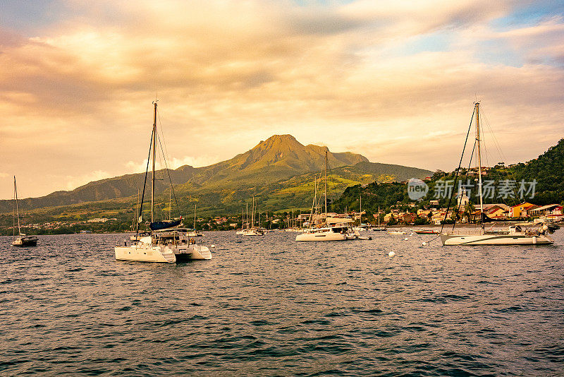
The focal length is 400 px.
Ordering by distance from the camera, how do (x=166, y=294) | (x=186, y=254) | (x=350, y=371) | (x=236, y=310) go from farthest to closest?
(x=186, y=254)
(x=166, y=294)
(x=236, y=310)
(x=350, y=371)

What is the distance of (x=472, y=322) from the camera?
2019cm

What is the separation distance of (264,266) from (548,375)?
38.2 metres

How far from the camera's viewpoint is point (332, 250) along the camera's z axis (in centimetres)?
7450

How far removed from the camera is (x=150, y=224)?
165ft

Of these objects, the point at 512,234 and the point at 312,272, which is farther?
the point at 512,234

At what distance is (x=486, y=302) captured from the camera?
24797 mm

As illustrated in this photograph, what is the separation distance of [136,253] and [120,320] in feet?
102

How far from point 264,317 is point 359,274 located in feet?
65.1

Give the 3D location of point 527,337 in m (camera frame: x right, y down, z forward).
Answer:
(10.71, 6.47, 17.56)

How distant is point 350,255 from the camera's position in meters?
62.6

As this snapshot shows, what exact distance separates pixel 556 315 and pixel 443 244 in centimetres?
5230

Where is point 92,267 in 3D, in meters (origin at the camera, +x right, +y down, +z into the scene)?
(-25.58, 10.58, 54.22)

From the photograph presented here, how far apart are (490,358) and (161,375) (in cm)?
1200

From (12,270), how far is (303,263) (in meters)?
38.9

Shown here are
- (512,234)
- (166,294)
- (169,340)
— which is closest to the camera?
(169,340)

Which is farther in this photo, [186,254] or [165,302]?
[186,254]

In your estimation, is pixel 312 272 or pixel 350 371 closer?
pixel 350 371

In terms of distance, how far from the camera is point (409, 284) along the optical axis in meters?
33.4

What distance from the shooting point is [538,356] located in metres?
15.1

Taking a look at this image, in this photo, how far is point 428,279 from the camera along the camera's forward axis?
116ft

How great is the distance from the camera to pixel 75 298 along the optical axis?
30.4 m

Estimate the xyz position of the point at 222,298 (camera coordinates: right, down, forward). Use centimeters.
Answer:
(-419, 771, 2831)
